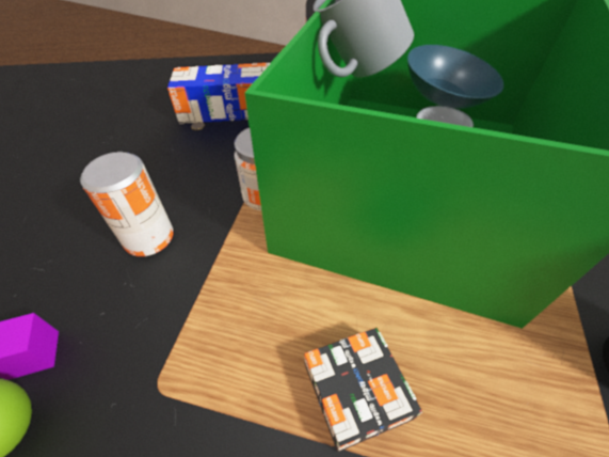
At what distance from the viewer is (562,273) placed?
0.308 metres

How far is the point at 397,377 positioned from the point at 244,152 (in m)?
0.298

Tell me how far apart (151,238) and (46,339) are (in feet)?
0.493

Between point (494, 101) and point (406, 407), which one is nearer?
point (406, 407)

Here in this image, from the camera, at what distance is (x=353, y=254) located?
388mm

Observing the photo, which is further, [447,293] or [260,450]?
[447,293]

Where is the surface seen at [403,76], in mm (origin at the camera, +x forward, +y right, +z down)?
(620, 173, -266)

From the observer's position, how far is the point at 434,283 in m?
0.377

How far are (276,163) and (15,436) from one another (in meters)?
0.329

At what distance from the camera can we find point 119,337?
37.5 centimetres

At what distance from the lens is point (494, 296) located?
35.9cm

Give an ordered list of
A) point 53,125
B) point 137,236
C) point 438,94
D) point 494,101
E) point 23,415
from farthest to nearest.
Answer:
point 53,125
point 494,101
point 438,94
point 137,236
point 23,415

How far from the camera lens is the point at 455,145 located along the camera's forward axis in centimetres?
25.3

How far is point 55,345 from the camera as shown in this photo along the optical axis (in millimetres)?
368

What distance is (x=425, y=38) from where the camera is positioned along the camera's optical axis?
1.861ft

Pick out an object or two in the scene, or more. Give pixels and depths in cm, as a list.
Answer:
- mug (363,25): 38.1 cm
- block (17,347): 32.1 cm
- box (359,389): 31.1 cm

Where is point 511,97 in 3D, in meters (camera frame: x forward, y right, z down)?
(0.589, 0.340, -0.215)

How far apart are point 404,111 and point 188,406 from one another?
585mm
